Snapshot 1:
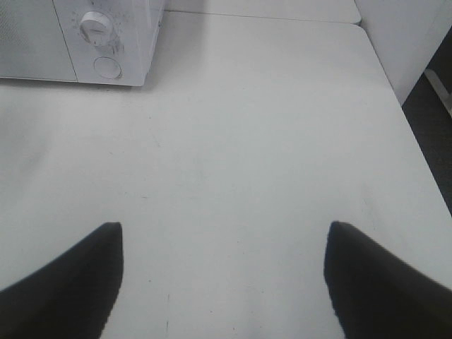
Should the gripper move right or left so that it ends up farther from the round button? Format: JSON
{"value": "right"}
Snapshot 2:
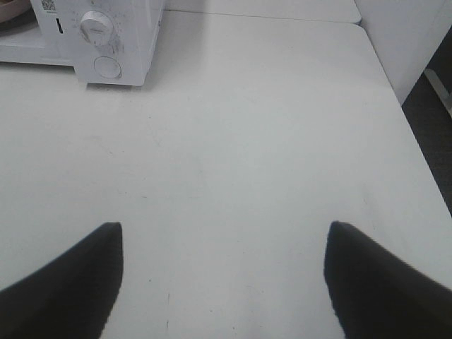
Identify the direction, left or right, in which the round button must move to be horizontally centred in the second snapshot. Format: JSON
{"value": "right"}
